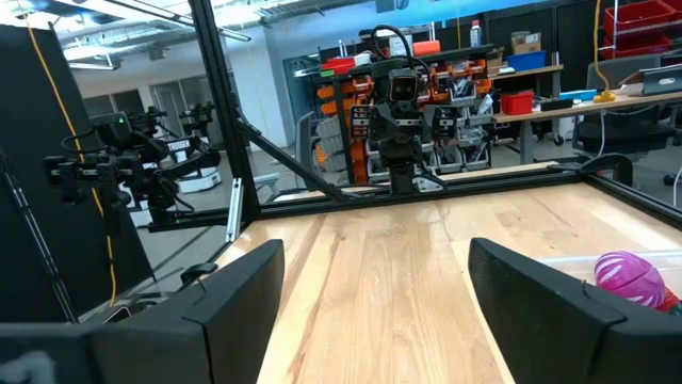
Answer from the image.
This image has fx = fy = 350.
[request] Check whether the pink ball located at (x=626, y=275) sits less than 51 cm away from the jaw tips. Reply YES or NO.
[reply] YES
